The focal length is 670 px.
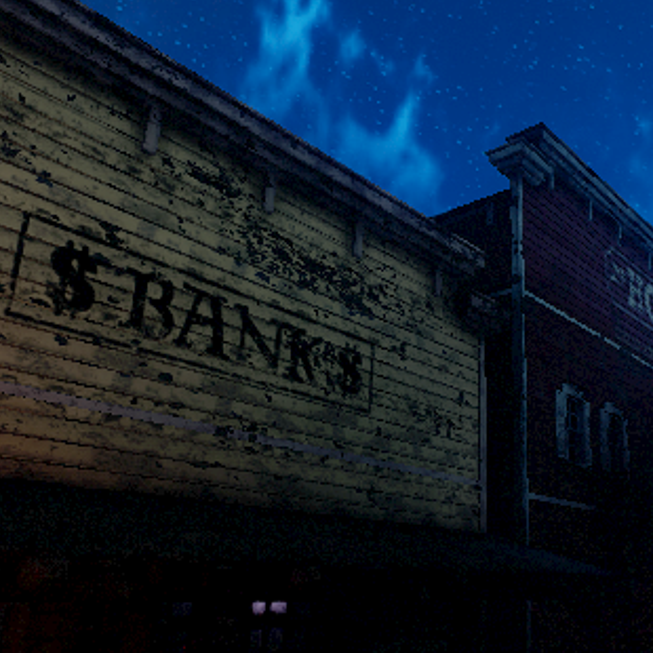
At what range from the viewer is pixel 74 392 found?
21.3 ft

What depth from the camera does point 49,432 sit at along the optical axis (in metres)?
6.23

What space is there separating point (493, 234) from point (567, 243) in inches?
91.4

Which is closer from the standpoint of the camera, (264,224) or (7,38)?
(7,38)

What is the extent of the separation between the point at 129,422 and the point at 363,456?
3.49 m

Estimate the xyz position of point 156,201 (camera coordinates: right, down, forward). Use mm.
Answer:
(-1874, -1374, 7569)

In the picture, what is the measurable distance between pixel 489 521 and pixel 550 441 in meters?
2.09

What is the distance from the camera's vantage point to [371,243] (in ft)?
33.2

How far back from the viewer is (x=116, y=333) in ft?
22.7

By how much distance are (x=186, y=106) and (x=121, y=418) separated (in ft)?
11.9

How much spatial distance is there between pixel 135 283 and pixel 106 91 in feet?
6.91

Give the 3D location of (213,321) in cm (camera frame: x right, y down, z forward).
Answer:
(-130, -5, 782)

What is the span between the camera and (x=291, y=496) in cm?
811

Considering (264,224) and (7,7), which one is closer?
(7,7)

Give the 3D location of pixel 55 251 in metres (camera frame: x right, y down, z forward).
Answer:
(-2.63, -0.71, 6.64)

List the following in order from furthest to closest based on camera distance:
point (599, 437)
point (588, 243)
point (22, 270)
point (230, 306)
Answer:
point (588, 243), point (599, 437), point (230, 306), point (22, 270)

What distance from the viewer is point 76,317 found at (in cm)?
665

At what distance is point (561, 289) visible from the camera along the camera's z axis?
14.7 metres

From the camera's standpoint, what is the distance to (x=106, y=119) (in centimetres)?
732

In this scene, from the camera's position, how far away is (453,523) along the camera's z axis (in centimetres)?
1027

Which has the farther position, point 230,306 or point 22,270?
point 230,306

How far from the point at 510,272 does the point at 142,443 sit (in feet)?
29.6

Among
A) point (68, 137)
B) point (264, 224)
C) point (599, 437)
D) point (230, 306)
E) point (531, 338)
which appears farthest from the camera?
point (599, 437)
